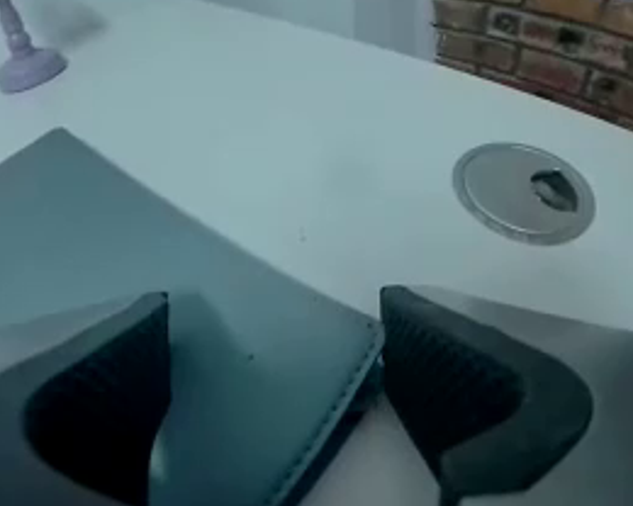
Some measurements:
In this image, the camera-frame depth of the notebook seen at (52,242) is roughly 5.4 inches.
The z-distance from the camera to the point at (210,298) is 5.3 inches.
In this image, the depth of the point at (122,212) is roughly 5.8 inches.
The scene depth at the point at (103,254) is 5.3 inches.
